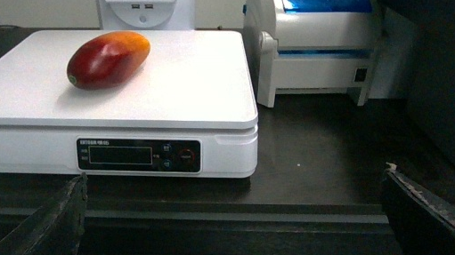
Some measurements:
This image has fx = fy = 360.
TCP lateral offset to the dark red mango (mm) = 112 to the left
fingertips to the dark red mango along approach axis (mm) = 295
